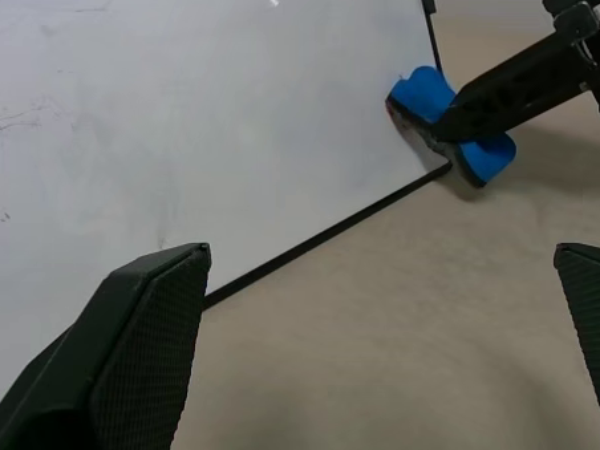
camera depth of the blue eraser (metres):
0.255
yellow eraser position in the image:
Not found
